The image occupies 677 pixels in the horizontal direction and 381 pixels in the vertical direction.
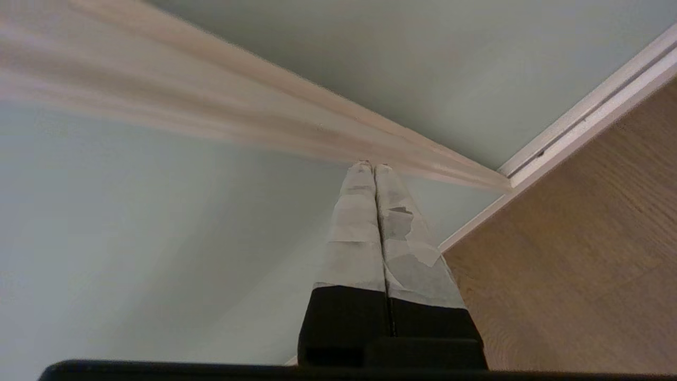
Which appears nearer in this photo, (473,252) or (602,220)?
(602,220)

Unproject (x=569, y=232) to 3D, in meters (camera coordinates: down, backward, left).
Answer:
(0.079, -0.662, -0.453)

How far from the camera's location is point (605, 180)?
641mm

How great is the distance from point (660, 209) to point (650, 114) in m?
0.177

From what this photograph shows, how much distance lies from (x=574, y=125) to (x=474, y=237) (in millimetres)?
290

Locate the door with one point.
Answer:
(133,222)

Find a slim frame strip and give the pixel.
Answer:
(264,100)

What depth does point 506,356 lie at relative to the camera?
69.9 cm

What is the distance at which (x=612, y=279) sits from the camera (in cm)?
62.4

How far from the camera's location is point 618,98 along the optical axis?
596 millimetres

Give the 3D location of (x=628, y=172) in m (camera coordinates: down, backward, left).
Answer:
(-0.036, -0.626, -0.539)

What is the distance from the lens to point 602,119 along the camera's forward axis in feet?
1.984

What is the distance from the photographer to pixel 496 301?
2.350 ft

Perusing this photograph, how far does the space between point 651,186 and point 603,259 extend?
15.6 centimetres

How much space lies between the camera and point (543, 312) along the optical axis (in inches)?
26.47

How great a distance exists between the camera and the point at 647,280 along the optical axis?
60.0 cm

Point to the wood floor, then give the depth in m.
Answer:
(582,238), 0.652 m

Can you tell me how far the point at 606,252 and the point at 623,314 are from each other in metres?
0.112
